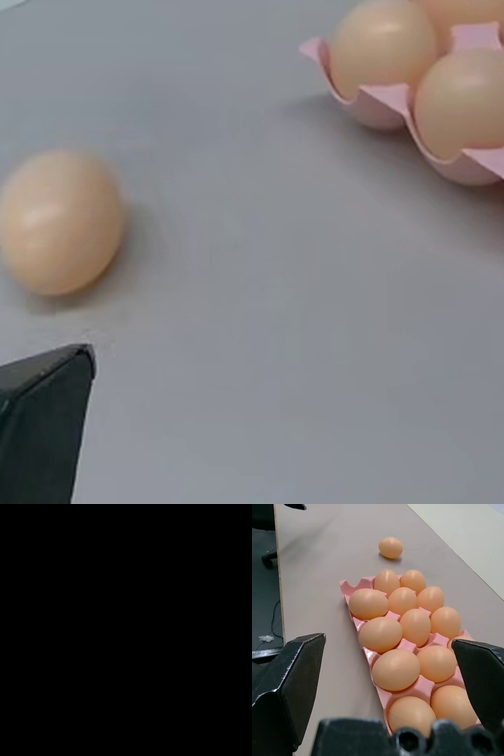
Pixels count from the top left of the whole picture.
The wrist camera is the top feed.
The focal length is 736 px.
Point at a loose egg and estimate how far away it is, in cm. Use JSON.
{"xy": [60, 222], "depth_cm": 20.8}
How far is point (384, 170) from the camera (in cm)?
25.8
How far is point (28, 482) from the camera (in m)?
0.07
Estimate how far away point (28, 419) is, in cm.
7.6
